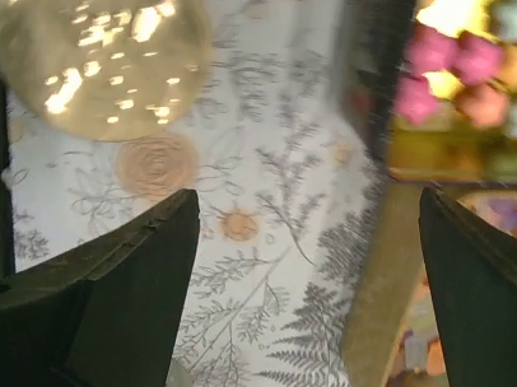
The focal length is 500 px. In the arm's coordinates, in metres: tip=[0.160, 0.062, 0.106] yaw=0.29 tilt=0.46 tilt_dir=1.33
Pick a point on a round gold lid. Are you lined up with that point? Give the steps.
Round gold lid: at (102, 32)
Spot straight below the gripper: (259, 80)
Gap right in the picture ≈ -0.064 m
Gap up in the picture ≈ 0.032 m
Picture right, in the arm's axes = (cos(yaw), sin(yaw)) = (cos(0.29), sin(0.29)) = (0.958, 0.286)
Picture up, in the arm's axes = (-sin(yaw), cos(yaw)) = (-0.286, 0.958)
Move = gap right × picture right + gap up × picture up = -0.064 × (0.958, 0.286) + 0.032 × (-0.286, 0.958) = (-0.070, 0.012) m
Target = tip + move = (0.160, 0.062) + (-0.070, 0.012) = (0.090, 0.074) m
Distance to move = √((-0.070)² + 0.012²) = 0.071 m
Lined up (within 0.02 m)? 0.071 ≥ 0.02, so no
